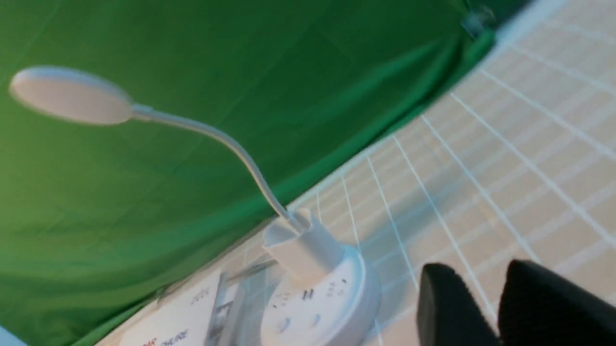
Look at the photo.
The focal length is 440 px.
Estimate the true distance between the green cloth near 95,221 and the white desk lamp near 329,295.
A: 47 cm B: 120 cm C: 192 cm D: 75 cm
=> A
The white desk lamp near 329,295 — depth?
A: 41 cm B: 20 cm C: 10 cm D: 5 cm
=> A
